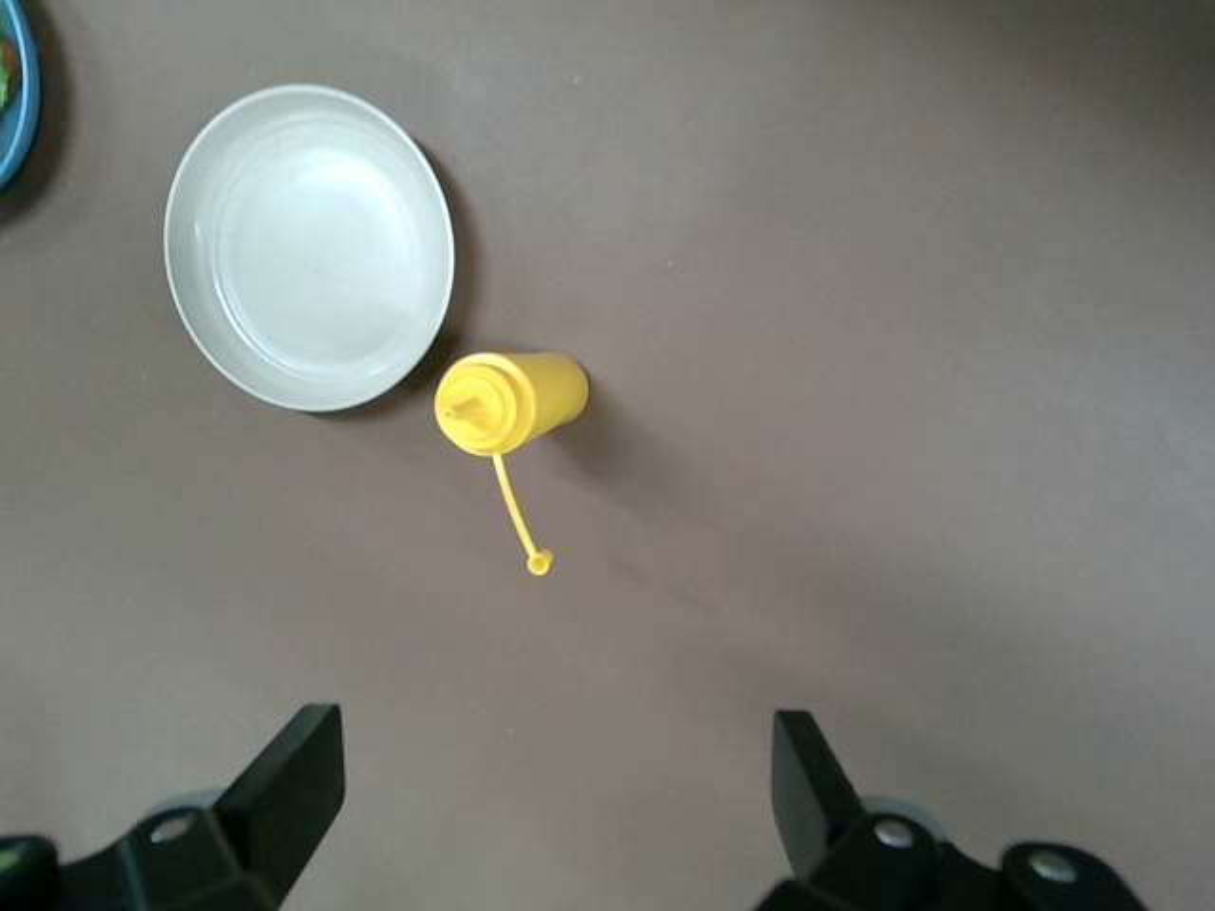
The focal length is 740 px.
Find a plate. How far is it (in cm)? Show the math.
Location: (310, 247)
Opposite edges: (308, 86), (308, 410)
Size in the image = 410 - 86 = 324 px
True size: about 19.9 cm
Distance = focal length * true size / size in the image = 740 * 19.9 / 324 = 45.5 cm
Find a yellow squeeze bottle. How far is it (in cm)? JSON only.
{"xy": [496, 399], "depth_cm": 32.6}
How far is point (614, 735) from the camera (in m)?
0.508
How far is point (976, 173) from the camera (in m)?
0.413
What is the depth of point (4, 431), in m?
0.550
